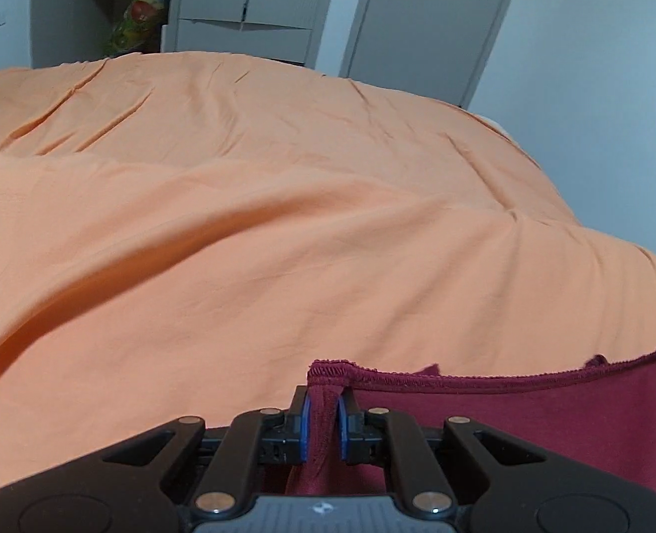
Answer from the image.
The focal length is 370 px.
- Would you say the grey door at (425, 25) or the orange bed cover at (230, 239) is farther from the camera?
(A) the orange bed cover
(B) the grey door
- B
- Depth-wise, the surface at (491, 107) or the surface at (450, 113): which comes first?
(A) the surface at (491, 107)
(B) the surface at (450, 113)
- B
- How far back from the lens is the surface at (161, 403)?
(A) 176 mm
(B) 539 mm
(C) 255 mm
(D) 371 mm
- A
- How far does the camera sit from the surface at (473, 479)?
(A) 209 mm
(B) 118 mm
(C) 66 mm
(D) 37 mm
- C
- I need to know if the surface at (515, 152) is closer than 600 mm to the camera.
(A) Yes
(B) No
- B
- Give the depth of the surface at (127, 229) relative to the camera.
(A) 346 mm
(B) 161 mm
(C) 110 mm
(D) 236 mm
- D
